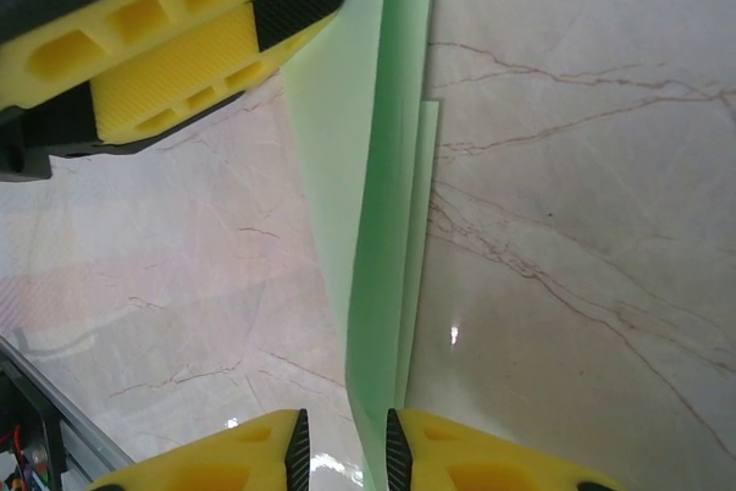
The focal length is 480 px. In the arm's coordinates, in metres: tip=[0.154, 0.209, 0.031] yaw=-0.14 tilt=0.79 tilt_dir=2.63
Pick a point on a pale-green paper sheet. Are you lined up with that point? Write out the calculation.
Pale-green paper sheet: at (365, 128)
Going straight down, the gripper lands at: (417, 389)
Error right in the image ≈ -0.014 m
Error up in the image ≈ 0.059 m
Image right, in the arm's axes = (cos(yaw), sin(yaw)) = (cos(-0.14), sin(-0.14)) = (0.990, -0.140)
Image up, in the arm's axes = (-sin(yaw), cos(yaw)) = (0.140, 0.990)
Move = error right * image right + error up * image up = -0.014 * (0.990, -0.140) + 0.059 * (0.140, 0.990) = (-0.006, 0.060) m
Goal = tip + move = (0.154, 0.209) + (-0.006, 0.060) = (0.148, 0.269) m
Distance to move = sqrt((-0.006)^2 + 0.060^2) = 0.060 m
Lined up (within 0.02 m)? 0.060 >= 0.02, so no
